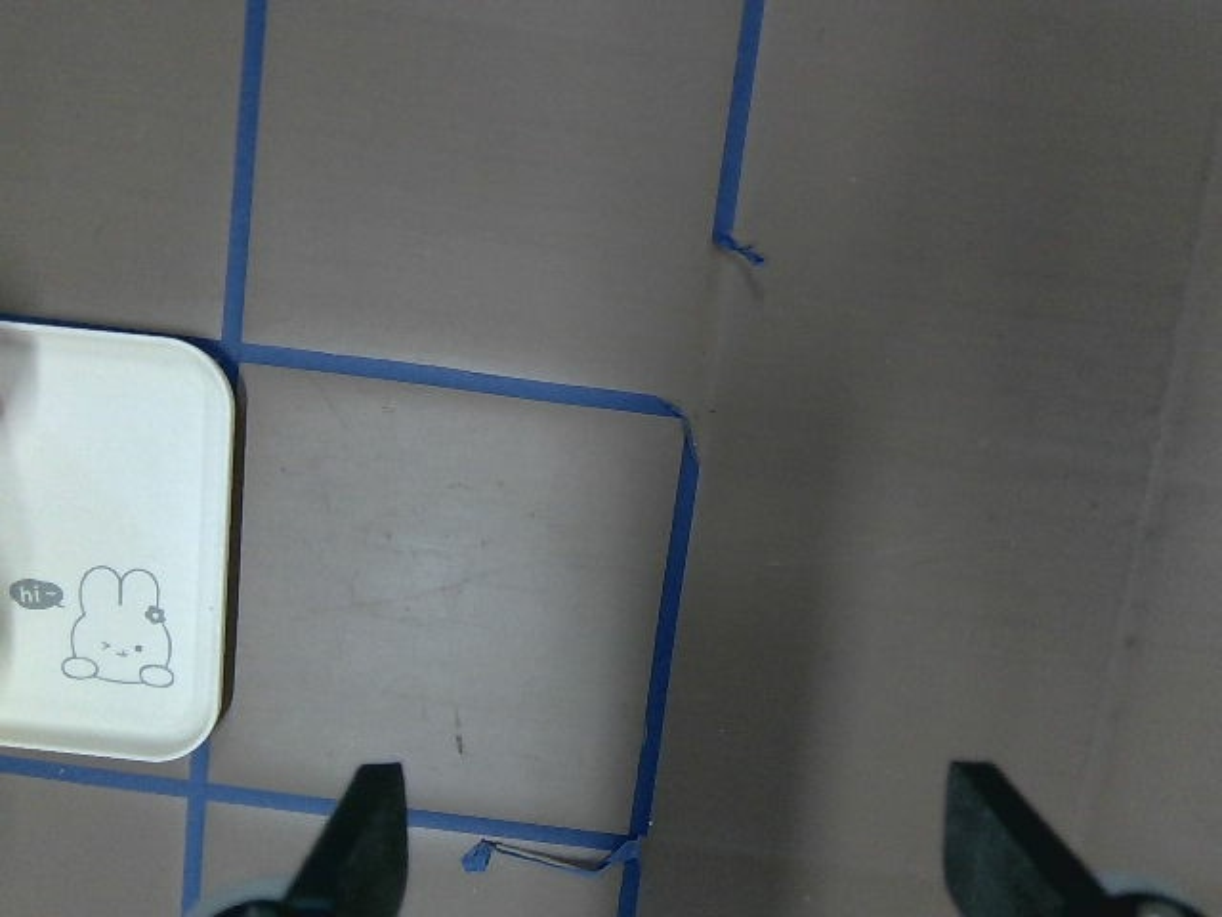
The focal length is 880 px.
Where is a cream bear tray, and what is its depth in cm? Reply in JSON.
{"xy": [117, 421], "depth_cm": 45.8}
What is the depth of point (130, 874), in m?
0.490
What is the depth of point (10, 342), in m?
0.452
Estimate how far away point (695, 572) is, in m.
0.465
